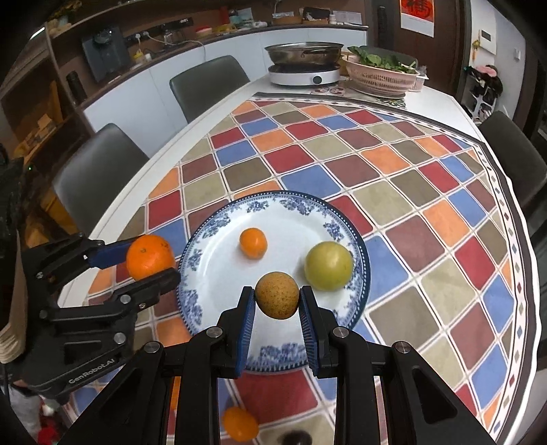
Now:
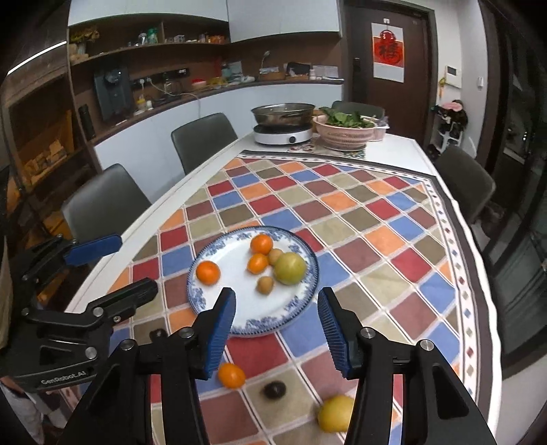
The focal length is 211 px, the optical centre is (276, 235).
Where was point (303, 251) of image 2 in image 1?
[345, 234]
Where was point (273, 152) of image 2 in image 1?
[293, 93]
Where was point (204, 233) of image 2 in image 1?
[204, 200]
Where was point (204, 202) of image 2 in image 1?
[205, 156]
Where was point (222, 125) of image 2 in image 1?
[231, 67]
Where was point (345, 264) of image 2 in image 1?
[402, 257]
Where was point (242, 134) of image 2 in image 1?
[255, 77]
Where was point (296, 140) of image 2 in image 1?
[321, 81]
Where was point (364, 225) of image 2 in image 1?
[420, 197]
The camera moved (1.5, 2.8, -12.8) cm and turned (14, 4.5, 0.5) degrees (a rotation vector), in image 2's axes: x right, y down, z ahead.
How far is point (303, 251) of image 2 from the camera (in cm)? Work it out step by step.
Same point in image 1: (345, 234)
Lens distortion: small
Corrected for the turn = (345, 234) rotated by (-14, -4.5, -0.5) degrees = (329, 285)
Shift in y = 285 − 251 = 34 px
Pixels from centre = 285 − 235 = 50 px
Depth = (focal length × move down − pixels from centre × move ahead) ÷ shift = (211 × 2.8 − 50 × (-12.8)) ÷ 34 = (590.8 − (-640)) ÷ 34 = 1230.8 ÷ 34 = 36.2 cm
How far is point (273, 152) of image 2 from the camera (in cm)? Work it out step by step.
Same point in image 1: (293, 93)
Lens distortion: too large to triangulate
Estimated depth ≈ 74.4 cm
